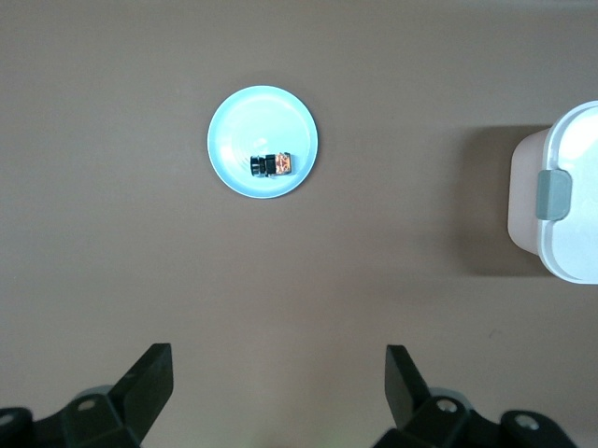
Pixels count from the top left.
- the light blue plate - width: 18.5 centimeters
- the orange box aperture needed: not in this picture
